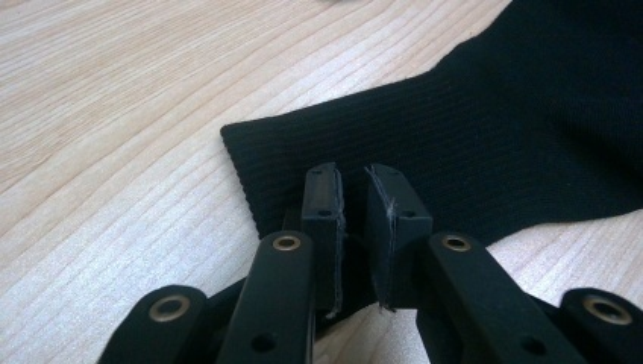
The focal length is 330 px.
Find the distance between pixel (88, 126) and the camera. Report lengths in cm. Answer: Looks like 12.6 cm.
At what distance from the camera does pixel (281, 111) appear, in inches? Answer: It's about 5.2 in away.
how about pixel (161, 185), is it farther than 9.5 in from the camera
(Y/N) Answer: N
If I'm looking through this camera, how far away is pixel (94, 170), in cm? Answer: Somewhere near 11.8 cm.
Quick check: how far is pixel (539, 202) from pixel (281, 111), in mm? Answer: They're about 103 mm apart.
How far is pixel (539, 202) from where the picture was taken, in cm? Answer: 11.9 cm from the camera.
